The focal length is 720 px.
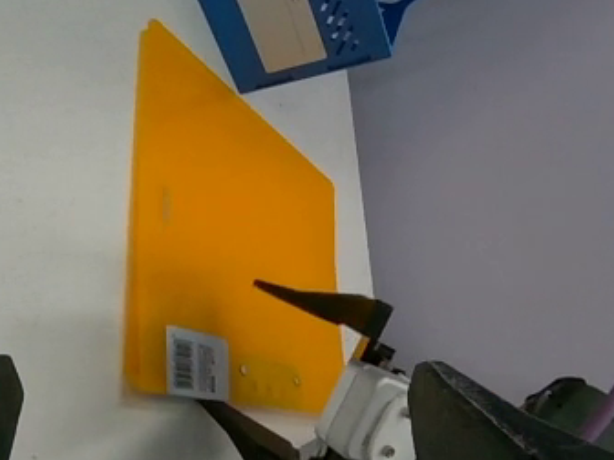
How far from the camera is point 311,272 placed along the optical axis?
2.183 feet

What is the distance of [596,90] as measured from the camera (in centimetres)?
81.2

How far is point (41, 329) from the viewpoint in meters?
0.349

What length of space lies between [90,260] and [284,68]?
0.243 metres

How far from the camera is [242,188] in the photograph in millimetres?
563

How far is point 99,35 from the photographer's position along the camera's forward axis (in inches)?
16.86

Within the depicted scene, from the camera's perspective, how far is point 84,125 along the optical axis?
1.324ft

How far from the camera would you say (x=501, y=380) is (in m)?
0.845

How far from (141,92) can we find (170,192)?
0.066 meters

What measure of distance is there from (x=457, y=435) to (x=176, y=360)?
34.1 cm

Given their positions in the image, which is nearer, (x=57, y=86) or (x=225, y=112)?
(x=57, y=86)

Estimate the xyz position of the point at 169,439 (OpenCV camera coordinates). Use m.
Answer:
(-0.086, 0.130, 0.433)

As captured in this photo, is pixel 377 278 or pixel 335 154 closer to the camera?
pixel 335 154

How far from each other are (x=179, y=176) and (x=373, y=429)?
23.5cm

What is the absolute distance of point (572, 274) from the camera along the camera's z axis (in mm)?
818

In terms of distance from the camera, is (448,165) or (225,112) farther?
(448,165)

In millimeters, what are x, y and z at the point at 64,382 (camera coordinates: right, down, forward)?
(-126, 79, 358)

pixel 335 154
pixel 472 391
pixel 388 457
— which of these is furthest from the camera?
pixel 335 154

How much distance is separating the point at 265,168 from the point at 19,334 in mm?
308

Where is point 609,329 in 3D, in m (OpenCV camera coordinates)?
(0.327, 0.109, 0.804)

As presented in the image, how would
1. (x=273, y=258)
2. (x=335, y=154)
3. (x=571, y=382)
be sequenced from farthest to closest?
(x=335, y=154), (x=273, y=258), (x=571, y=382)

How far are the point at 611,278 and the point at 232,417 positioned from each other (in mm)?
518

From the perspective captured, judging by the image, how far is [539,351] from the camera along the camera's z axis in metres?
0.830
